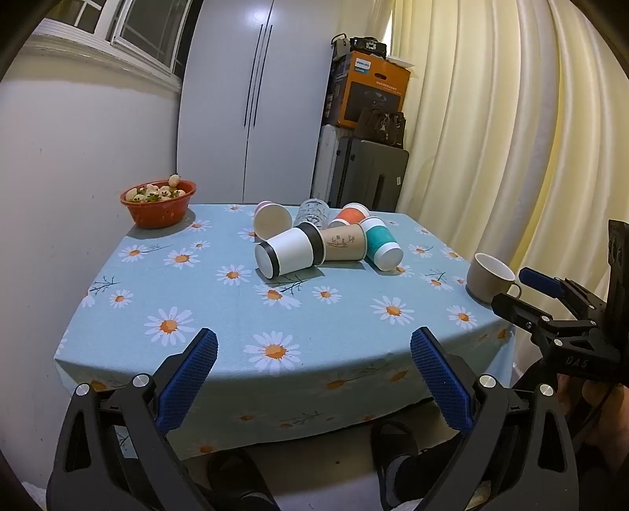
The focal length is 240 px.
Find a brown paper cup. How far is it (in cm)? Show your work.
Position in the image: (346, 243)
Opposite edges: (342, 226), (347, 260)
Size in pixels = √((347 - 342)² + (260 - 226)²) = 34 px
Physical size ≈ 6.0 cm
Depth = focal length × physical size / size in pixels = 240 × 6.0 / 34 = 42.4 cm
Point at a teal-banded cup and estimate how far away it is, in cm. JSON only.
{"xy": [385, 252], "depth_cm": 40.6}
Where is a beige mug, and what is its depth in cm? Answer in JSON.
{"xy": [490, 277], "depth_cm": 35.5}
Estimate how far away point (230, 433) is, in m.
0.275
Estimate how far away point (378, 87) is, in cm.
121.0
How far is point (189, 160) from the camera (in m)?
1.410
